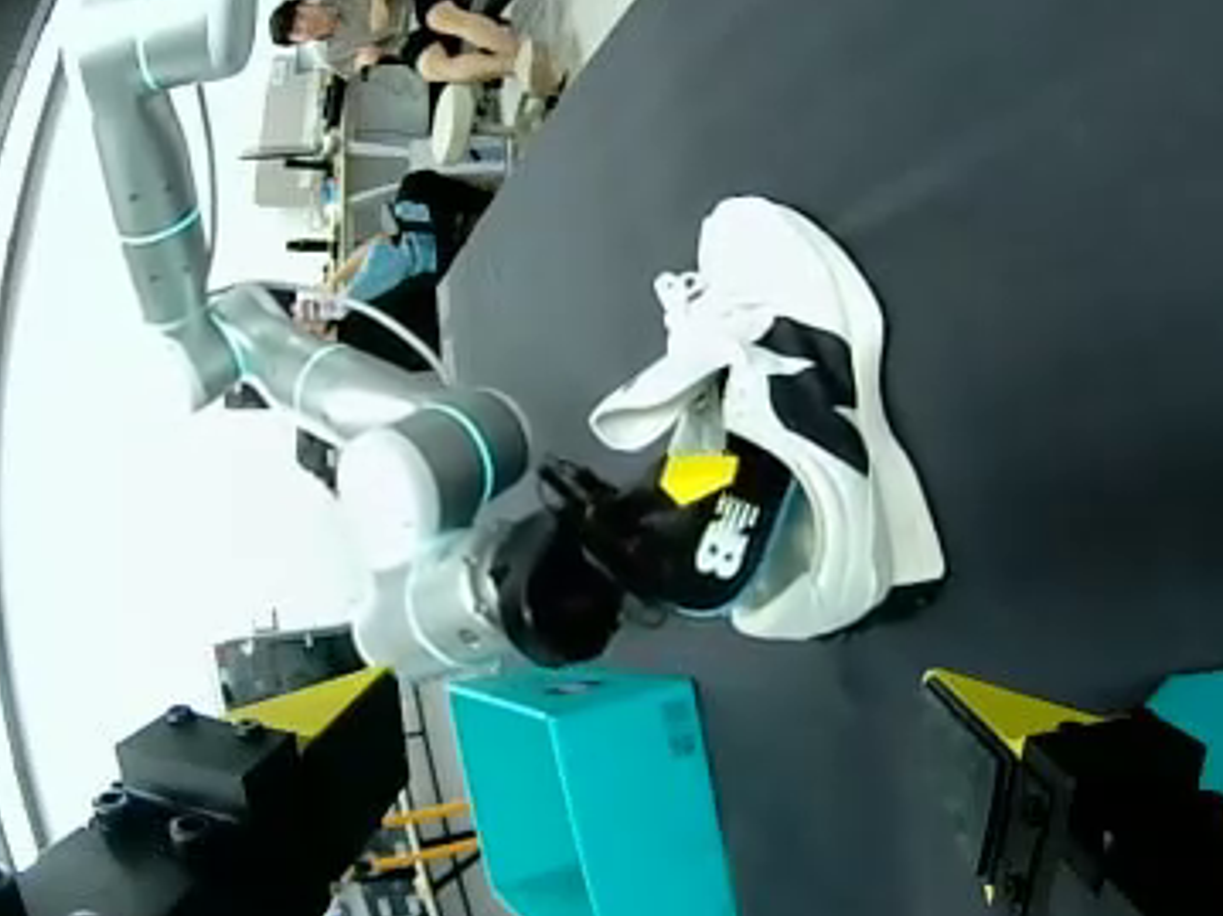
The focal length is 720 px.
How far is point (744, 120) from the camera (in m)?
0.527
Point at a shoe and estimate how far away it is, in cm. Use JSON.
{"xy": [778, 325], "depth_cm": 41.6}
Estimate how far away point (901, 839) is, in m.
0.407
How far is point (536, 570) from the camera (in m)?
0.410
